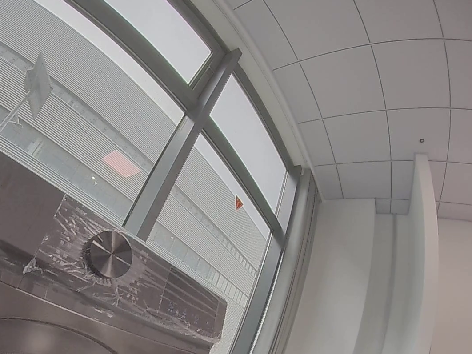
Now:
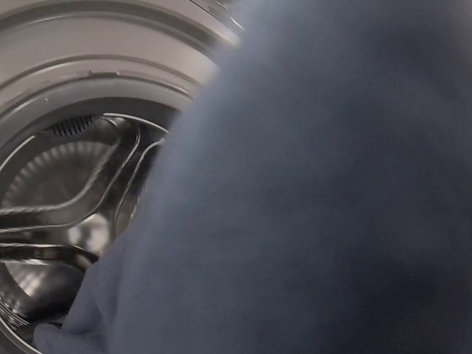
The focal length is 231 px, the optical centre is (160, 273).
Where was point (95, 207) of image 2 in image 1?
hidden
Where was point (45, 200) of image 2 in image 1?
out of view
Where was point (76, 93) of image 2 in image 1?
out of view
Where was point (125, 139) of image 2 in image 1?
hidden
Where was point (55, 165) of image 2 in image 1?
out of view
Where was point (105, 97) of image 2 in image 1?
out of view
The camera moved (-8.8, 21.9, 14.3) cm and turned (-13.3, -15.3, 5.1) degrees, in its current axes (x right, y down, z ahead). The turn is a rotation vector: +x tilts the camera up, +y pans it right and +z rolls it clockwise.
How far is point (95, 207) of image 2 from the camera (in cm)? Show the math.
Match in image 1: hidden, so can't triangulate
Depth: about 42.2 cm
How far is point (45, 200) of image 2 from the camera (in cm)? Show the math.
Match in image 1: out of view, so can't triangulate
Depth: about 39.4 cm
